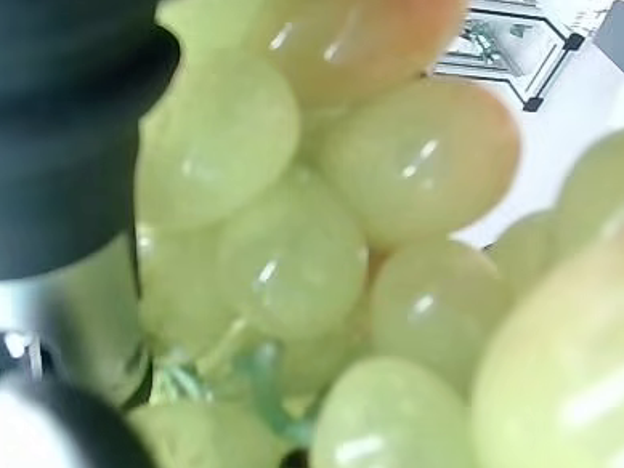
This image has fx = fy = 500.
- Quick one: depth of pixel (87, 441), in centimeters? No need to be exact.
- 8 centimeters.
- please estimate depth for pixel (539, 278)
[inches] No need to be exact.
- 3 inches.
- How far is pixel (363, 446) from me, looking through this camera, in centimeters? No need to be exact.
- 8 centimeters.
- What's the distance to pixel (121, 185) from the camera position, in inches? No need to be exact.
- 3 inches.
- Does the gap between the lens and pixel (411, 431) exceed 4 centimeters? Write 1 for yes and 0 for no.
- 1
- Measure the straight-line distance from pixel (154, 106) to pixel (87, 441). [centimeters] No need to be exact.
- 5 centimeters.
